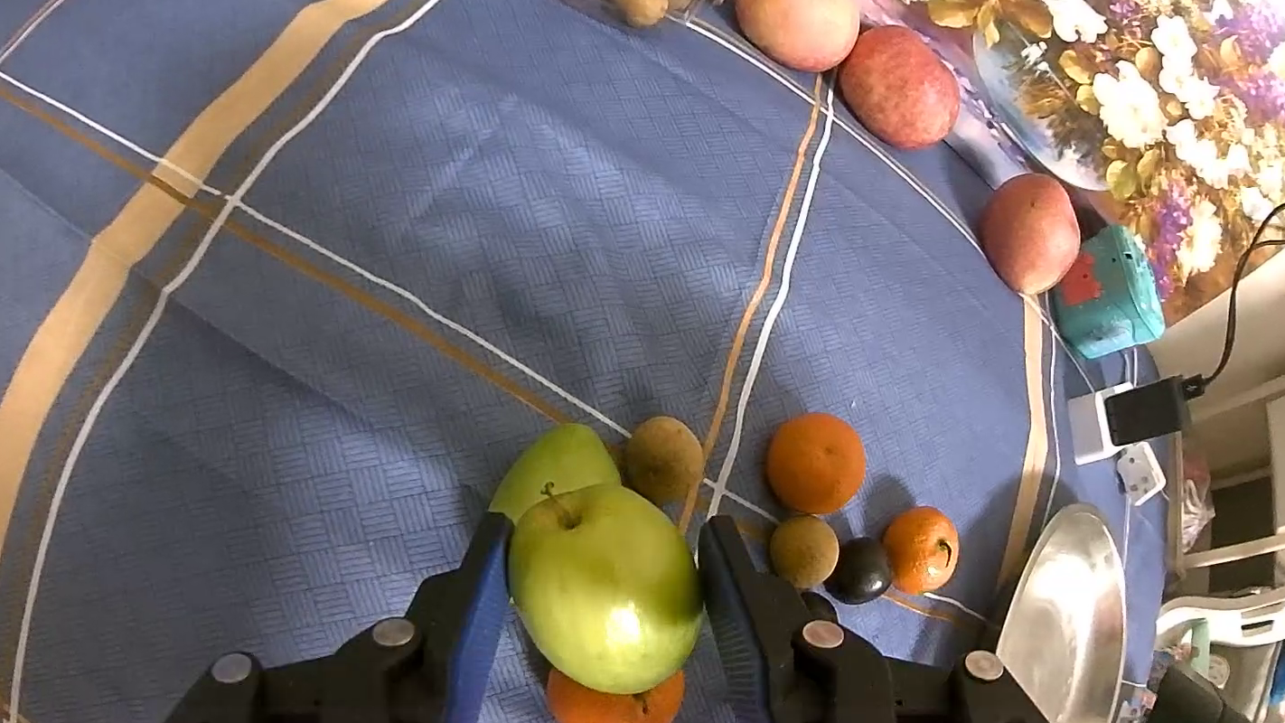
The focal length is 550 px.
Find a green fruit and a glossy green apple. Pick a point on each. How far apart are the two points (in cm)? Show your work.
Green fruit: pixel (568, 456), depth ≈ 14.6 cm
Glossy green apple: pixel (603, 575), depth ≈ 10.0 cm
Difference across the image ≈ 1.8 cm
Depth difference = 14.6 − 10.0 = 4.6 cm
Straight-line distance = √(difference across the image² + depth difference²) = √(1.8² + 4.6²) = 4.9 cm
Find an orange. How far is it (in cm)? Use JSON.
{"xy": [814, 456], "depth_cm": 17.6}
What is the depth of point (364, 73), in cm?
18.5
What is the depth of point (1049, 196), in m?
0.246
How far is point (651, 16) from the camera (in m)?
0.228
